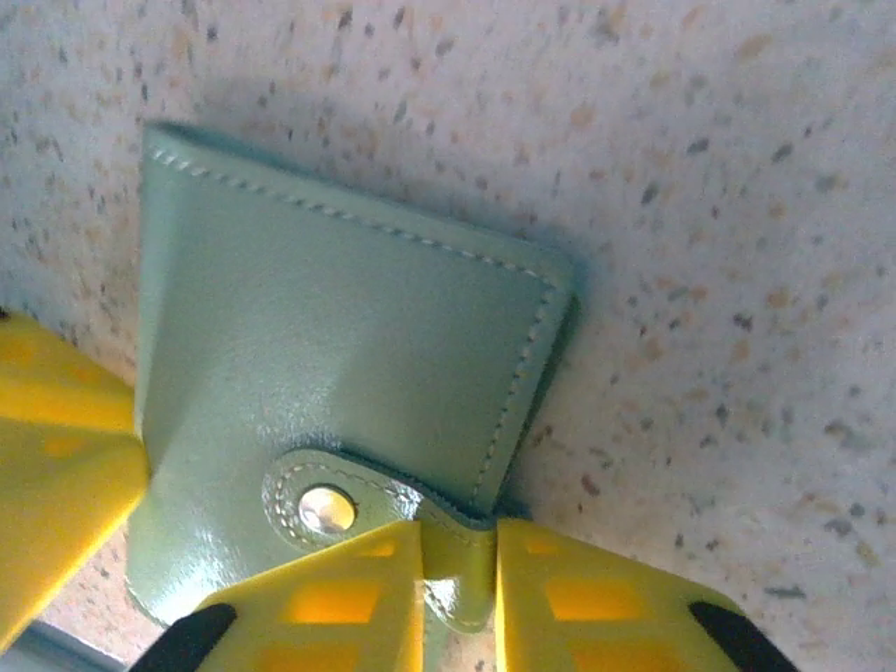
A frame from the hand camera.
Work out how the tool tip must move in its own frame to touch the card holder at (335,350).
20 millimeters to the left, 32 millimeters up, 10 millimeters forward
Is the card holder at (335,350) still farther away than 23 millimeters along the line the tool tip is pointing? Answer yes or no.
no
